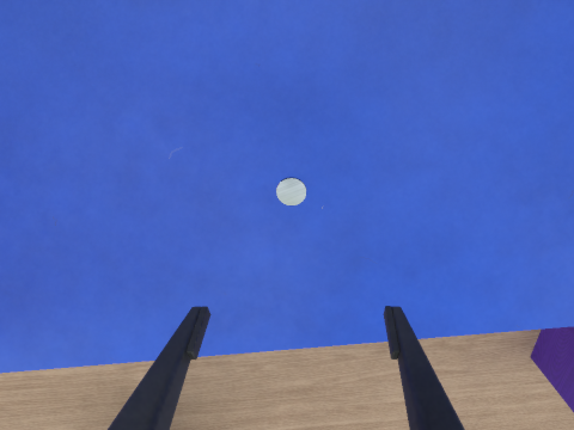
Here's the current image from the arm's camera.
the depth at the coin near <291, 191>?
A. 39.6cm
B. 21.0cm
B.
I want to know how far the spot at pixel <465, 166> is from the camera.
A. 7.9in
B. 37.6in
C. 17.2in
A.
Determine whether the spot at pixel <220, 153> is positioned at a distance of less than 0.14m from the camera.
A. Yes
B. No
B.
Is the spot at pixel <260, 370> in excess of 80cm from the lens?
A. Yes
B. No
A.
